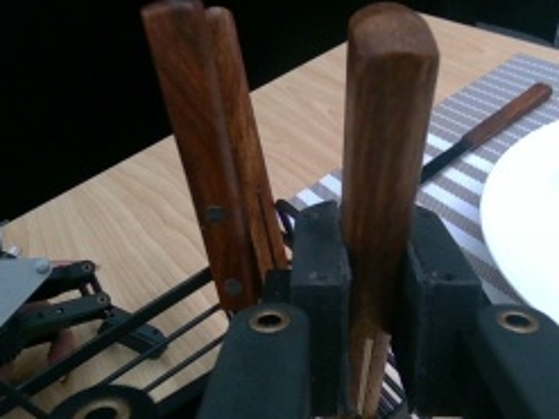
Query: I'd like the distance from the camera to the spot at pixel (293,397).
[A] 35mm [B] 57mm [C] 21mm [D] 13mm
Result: B
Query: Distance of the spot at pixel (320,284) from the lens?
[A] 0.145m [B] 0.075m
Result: B
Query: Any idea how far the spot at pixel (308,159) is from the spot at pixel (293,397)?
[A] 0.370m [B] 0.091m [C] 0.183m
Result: A
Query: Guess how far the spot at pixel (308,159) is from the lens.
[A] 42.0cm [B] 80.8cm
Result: A
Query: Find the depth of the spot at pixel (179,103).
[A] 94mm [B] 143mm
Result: B
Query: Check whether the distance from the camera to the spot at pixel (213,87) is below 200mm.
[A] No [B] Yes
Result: B
